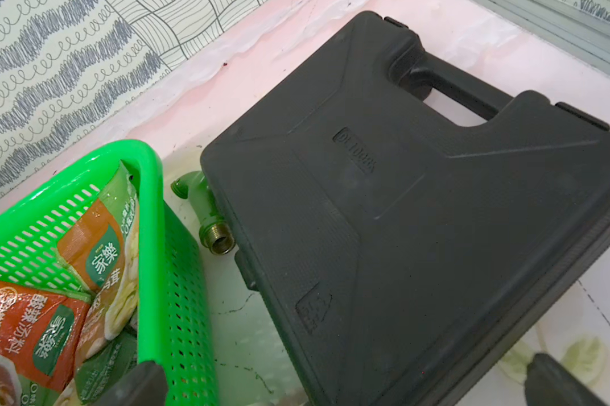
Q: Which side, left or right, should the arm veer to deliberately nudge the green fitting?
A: left
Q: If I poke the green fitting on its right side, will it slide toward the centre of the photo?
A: no
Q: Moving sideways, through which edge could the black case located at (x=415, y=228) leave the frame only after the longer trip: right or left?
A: left
